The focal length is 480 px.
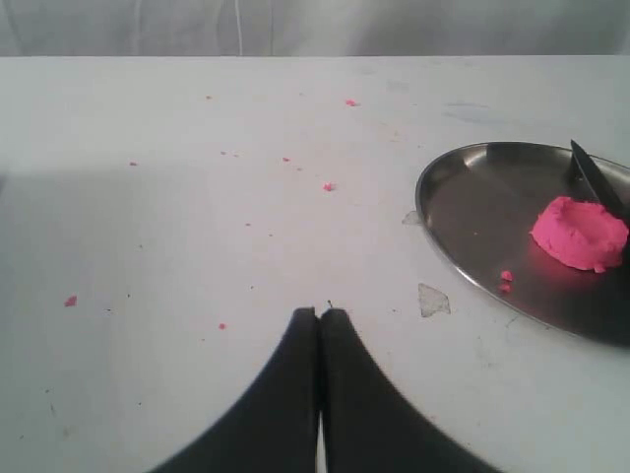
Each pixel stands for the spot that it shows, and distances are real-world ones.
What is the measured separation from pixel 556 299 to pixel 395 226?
5.03 inches

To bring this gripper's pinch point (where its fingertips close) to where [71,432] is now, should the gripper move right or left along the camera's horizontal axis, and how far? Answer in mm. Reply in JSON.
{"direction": "left", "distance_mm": 121}

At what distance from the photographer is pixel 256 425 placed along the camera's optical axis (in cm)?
7.0

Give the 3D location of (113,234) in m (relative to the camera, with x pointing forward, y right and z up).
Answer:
(0.360, -0.148, -0.015)

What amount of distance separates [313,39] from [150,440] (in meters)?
0.633

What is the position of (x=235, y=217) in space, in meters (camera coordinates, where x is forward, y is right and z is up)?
(0.389, -0.063, -0.003)

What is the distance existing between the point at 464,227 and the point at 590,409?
0.165 meters

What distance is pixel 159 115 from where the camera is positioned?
0.519 m

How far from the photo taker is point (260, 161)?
462mm

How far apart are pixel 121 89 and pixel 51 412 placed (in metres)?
0.409

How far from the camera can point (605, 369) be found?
0.303 metres

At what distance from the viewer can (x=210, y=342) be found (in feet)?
0.952

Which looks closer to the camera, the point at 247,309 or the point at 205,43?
the point at 247,309

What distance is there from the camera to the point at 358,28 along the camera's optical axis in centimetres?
75.4

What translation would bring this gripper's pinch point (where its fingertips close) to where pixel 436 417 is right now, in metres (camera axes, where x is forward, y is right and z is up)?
(0.146, 0.065, -0.079)

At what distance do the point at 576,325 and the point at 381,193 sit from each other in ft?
0.600

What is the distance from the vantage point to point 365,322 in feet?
1.030

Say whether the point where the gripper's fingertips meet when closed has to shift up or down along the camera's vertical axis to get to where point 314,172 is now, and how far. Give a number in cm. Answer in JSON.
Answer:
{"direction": "up", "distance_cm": 7.0}

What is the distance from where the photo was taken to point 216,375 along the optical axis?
0.273 metres

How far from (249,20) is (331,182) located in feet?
1.212

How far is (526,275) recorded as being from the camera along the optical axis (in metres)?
0.367

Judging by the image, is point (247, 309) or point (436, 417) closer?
point (436, 417)

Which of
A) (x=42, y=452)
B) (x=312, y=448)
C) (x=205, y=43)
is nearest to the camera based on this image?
(x=312, y=448)

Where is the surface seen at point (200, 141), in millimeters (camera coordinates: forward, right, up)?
(481, -113, 72)

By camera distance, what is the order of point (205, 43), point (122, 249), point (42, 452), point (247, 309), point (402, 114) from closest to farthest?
point (42, 452), point (247, 309), point (122, 249), point (402, 114), point (205, 43)

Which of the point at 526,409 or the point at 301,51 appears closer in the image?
the point at 526,409

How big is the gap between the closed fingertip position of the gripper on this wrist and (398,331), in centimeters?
20.2
